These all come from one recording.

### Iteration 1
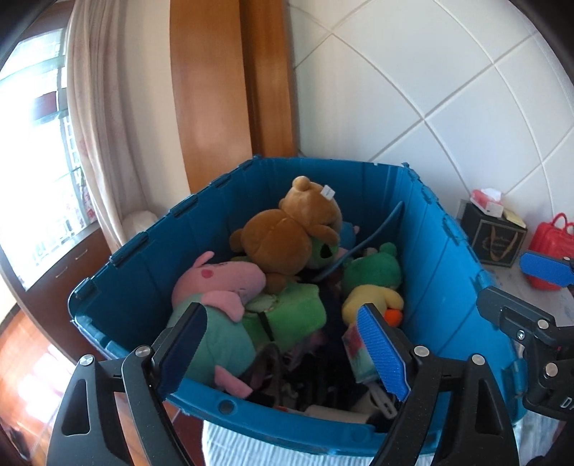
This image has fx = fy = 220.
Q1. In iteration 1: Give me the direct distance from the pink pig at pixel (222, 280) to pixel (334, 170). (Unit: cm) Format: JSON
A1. {"estimate_cm": 41.3}


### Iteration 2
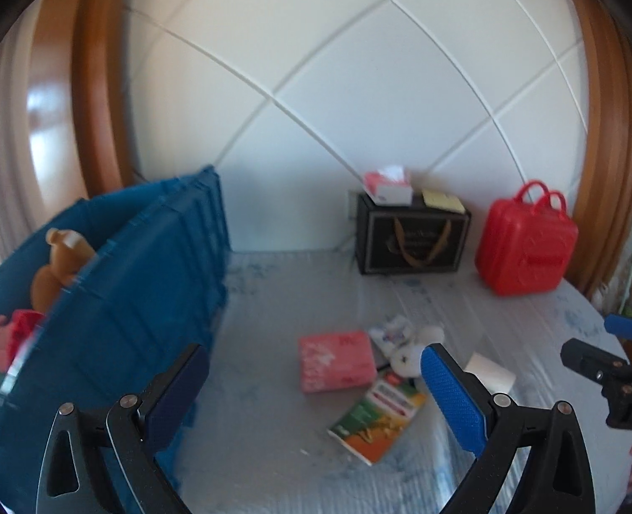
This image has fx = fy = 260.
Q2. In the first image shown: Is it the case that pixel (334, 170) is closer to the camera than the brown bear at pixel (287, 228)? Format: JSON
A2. {"estimate": false}

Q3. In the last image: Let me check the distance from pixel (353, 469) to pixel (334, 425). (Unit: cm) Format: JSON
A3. {"estimate_cm": 7.5}

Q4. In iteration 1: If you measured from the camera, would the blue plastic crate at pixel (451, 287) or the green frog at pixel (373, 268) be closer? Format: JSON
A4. {"estimate": "blue plastic crate"}

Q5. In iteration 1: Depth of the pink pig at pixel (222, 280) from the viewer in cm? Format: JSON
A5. {"estimate_cm": 26.6}

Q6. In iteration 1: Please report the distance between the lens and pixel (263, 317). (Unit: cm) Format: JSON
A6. {"estimate_cm": 28.1}

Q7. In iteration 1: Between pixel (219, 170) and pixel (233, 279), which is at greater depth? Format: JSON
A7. {"estimate": "pixel (219, 170)"}

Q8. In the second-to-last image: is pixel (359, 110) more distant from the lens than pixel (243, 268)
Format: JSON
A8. {"estimate": true}

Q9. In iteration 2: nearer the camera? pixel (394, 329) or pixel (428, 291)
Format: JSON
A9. {"estimate": "pixel (394, 329)"}

